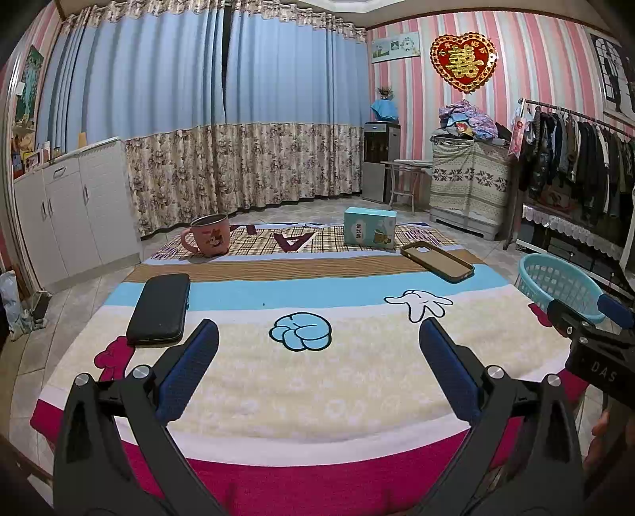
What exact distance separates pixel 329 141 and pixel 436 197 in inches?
57.77

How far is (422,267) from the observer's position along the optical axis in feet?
1.384

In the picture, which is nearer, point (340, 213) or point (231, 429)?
point (231, 429)

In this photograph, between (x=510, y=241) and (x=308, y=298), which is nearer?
(x=308, y=298)

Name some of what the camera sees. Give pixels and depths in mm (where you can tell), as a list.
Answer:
- water dispenser [378, 158]
- pink mug [208, 234]: 440 mm
- cartoon blanket [337, 389]: 201 mm
- teal carton [368, 227]: 500 mm
- covered chest [468, 183]: 1859 mm
- brown phone case [436, 260]: 436 mm

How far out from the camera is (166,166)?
1880 millimetres

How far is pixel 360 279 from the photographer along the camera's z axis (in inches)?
15.25

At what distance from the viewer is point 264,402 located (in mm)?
185

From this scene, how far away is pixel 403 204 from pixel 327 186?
0.976 m

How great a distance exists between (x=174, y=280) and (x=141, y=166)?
82.23 inches

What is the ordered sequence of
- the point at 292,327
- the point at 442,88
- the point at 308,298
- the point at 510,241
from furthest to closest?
the point at 442,88, the point at 510,241, the point at 308,298, the point at 292,327

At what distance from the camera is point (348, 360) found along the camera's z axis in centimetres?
23.4

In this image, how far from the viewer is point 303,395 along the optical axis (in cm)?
19.5

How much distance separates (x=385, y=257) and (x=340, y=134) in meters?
2.835

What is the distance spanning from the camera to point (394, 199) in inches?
113.79

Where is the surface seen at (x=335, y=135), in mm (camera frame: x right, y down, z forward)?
(236, -1469, 2827)

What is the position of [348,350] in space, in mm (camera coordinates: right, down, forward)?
(34, 105, 248)

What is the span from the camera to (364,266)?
1.409ft
